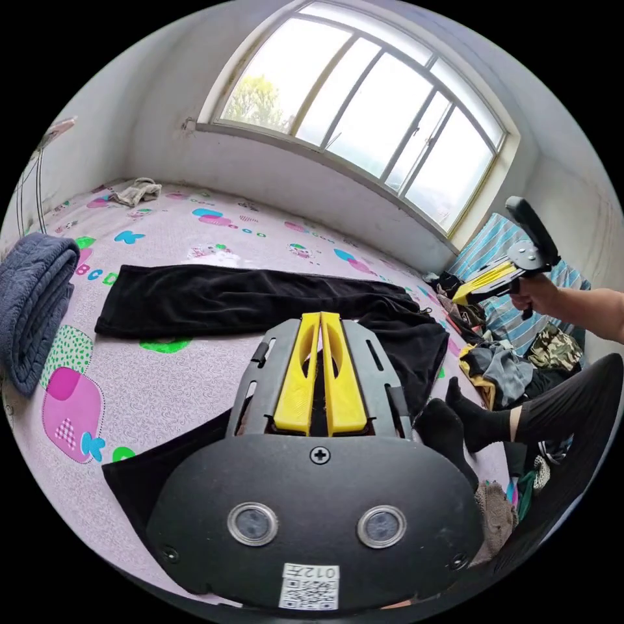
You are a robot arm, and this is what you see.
Operator: Find the depth of the point at x=402, y=233. Report lengths in inches.
Robot: 50.4
Operator: What is the distance between the camera and the point at x=369, y=430 (inches)?
Robot: 2.4
Operator: So how far is the point at x=338, y=229 from the point at x=362, y=188 (inches)?
Robot: 13.4
Operator: How far does the camera sit from the point at x=439, y=268 (inches)?
Robot: 61.0
Operator: What distance separates the point at x=439, y=268 from the point at x=309, y=151 (inches)?
Robot: 61.7
Operator: distance from the point at x=444, y=181 to the point at x=369, y=430 (inches)?
Robot: 80.1
Operator: How far is the point at x=444, y=181 from me, looking through this camera (inches)?
Robot: 44.4
Operator: Can you tell how far the point at x=338, y=229 is from the camera (inches)?
Robot: 48.1
